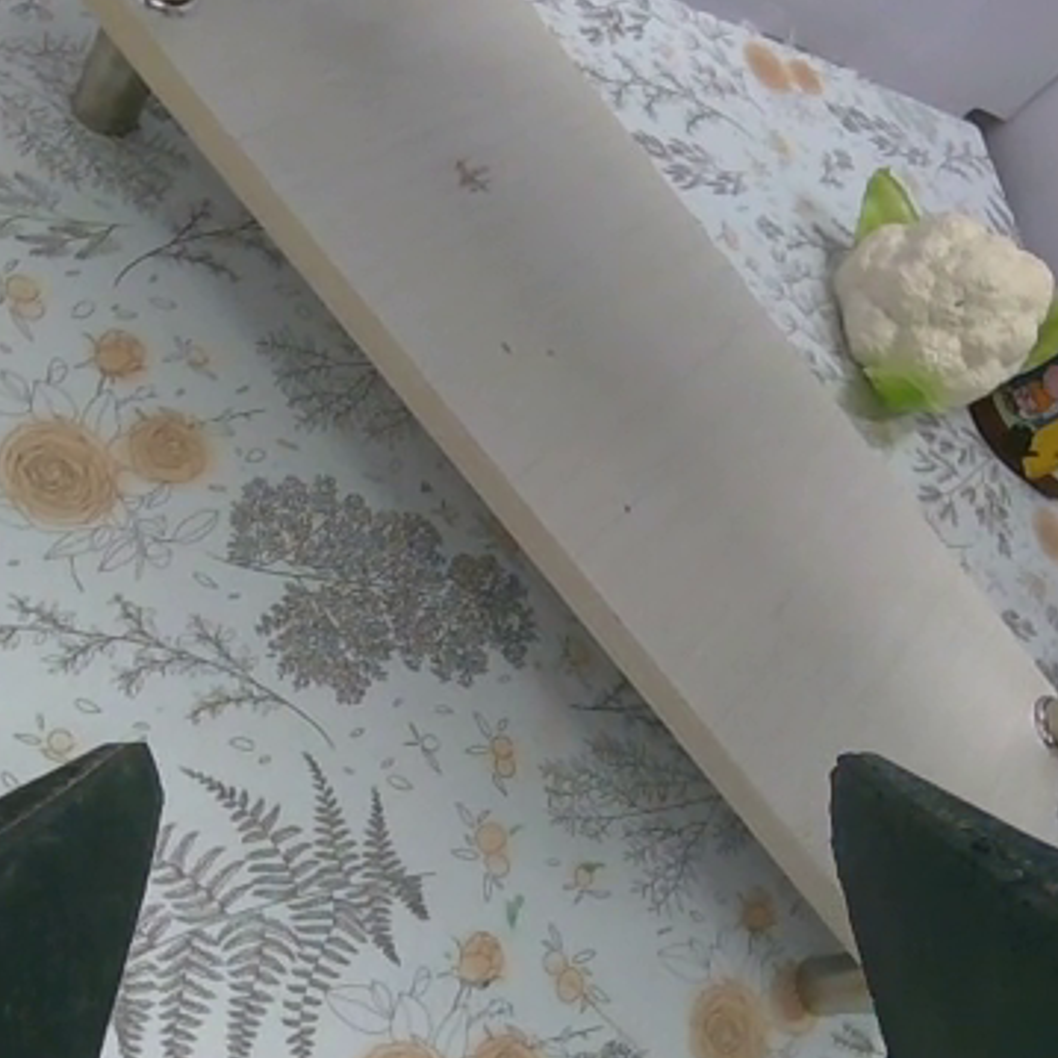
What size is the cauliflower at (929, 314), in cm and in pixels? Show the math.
Physical size ≈ 11.8 cm
Edges: (847, 336), (1054, 281)
Size in the image = √((1054 − 847)² + (336 − 281)²) = 214 px
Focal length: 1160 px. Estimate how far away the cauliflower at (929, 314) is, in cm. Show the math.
Depth = focal length × physical size / size in the image = 1160 × 11.8 / 214 = 64.0 cm
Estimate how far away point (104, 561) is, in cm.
38.4
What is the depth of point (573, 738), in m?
0.465
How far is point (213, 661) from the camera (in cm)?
39.2
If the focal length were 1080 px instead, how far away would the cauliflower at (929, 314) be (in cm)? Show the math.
Depth = focal length × physical size / size in the image = 1080 × 11.8 / 214 = 59.6 cm
